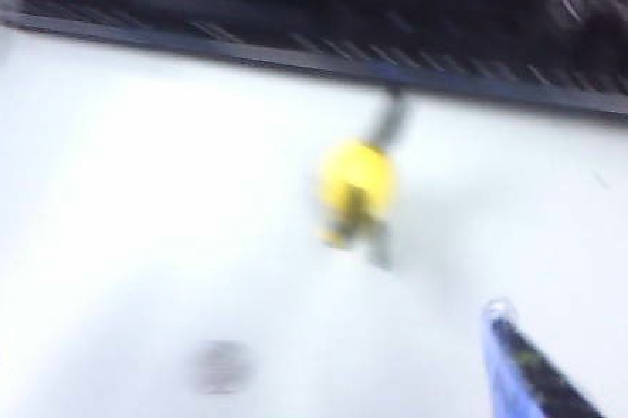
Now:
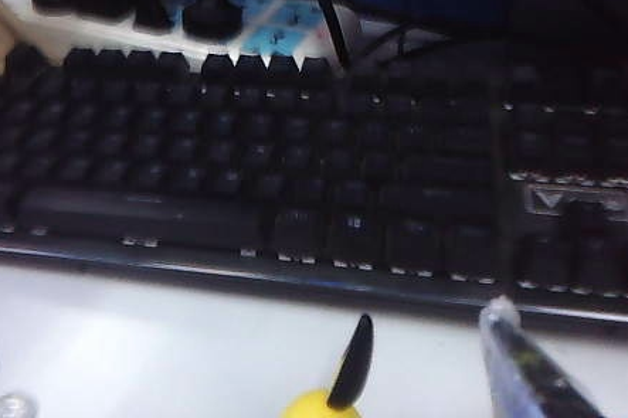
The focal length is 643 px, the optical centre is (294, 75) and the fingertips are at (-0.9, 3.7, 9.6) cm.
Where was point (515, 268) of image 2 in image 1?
[535, 67]
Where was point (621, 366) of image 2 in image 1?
[613, 146]
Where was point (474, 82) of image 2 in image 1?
out of view
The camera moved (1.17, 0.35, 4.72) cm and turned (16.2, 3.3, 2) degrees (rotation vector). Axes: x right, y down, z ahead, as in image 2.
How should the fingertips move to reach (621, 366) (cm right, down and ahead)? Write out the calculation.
Match in image 1: (613, 146)
Lens distortion: small
With the camera's turn undone = (613, 146) rotated by (-16.2, -3.3, -2) degrees = (594, 325)
Shift in y = 325 − 366 = -41 px
Pixels from centre = 325 − 75 = 250 px
Depth = (focal length × move down − pixels from centre × move ahead) ÷ shift = (643 × 0.35 − 250 × 4.72) ÷ (-41) = (225.05 − 1180) ÷ (-41) = -954.95 ÷ (-41) = 23.3 cm
Right of the camera = (x − centre x) × depth ÷ focal length = (621 − 294) × 23.3 ÷ 643 = 11.8 cm
Down from the camera = (y − centre y) × depth ÷ focal length = (366 − 75) × 23.3 ÷ 643 = 10.5 cm
From the fingertips = (right, down, depth) − fingertips = (11.8, 10.5, 23.3) − (-0.9, 3.7, 9.6) = (12.7, 6.8, 13.7) cm
Between the fingers? no
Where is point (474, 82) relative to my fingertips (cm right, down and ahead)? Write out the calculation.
Match in image 1: out of view, so can't triangulate
Depth ≈ 32.2 cm
Right of the camera = (x − centre x) × depth ÷ focal length = (474 − 294) × 32.2 ÷ 643 = 9.0 cm
Down from the camera = (y − centre y) × depth ÷ focal length = (82 − 75) × 32.2 ÷ 643 = 0.4 cm
From the fingertips = (right, down, depth) − fingertips = (9.0, 0.4, 32.2) − (-0.9, 3.7, 9.6) = (9.9, -3.3, 22.6) cm
Between the fingers? no
